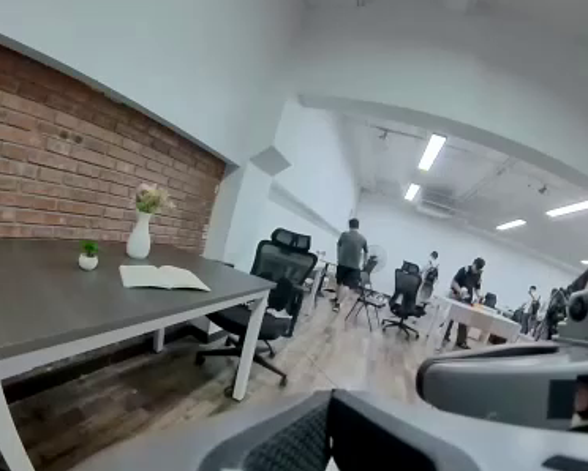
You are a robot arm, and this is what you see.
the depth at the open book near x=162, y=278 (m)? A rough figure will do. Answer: 0.75 m
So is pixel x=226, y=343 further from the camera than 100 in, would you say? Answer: Nope
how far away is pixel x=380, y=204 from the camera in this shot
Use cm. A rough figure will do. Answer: 525 cm
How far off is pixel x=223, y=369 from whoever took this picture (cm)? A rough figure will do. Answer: 145 cm
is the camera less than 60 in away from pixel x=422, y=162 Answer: Nope
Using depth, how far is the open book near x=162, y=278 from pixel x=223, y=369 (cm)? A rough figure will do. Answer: 104 cm
